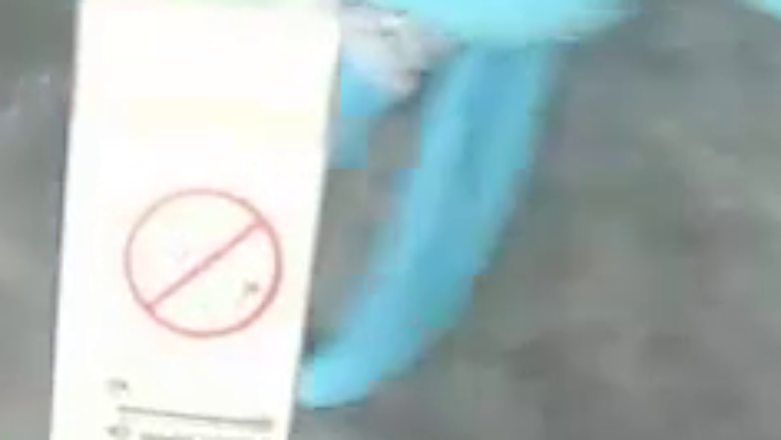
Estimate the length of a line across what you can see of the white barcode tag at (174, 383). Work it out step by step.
Physical size ~ 1.7 cm
Endpoints: (54, 373), (291, 394)
Apparent size = sqrt((291 - 54)**2 + (394 - 373)**2) = 238 px
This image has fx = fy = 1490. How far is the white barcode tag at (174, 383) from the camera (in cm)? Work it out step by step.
Depth = focal length * physical size / apparent size = 1490 * 1.7 / 238 = 10.6 cm
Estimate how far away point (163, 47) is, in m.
0.095
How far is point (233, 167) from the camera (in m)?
0.099
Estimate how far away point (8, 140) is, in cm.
20.7
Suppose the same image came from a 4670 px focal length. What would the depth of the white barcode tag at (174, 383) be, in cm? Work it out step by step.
Depth = focal length * physical size / apparent size = 4670 * 1.7 / 238 = 33.4 cm
